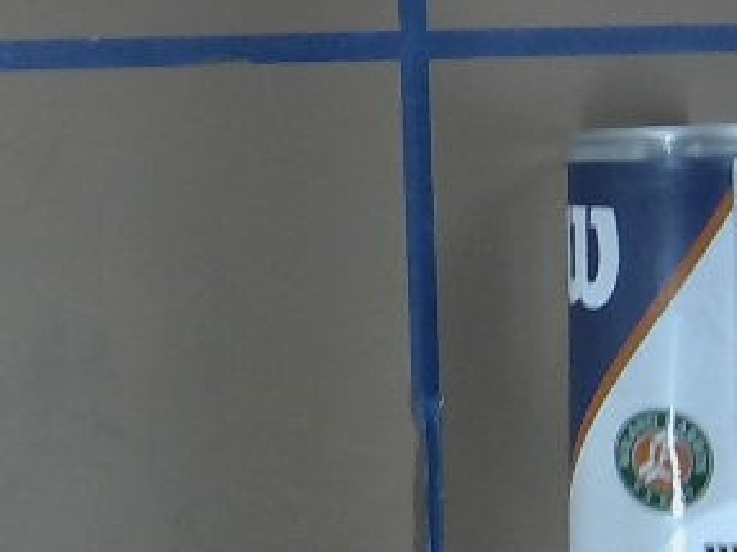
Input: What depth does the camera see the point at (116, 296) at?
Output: roughly 39.1 centimeters
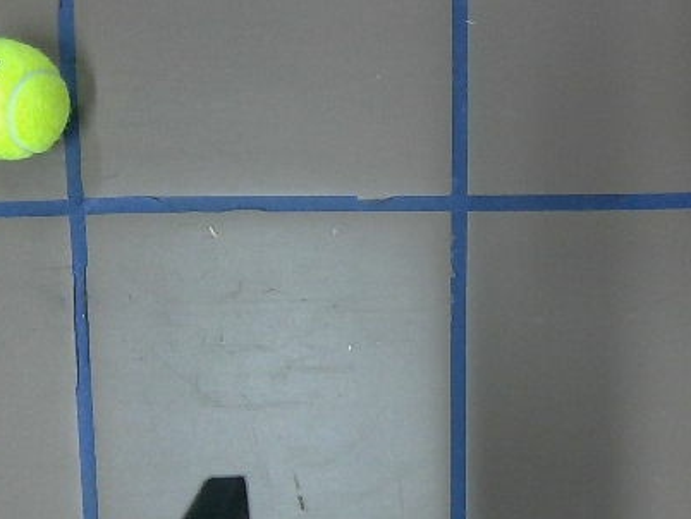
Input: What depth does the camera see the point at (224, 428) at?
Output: roughly 52.1 centimeters
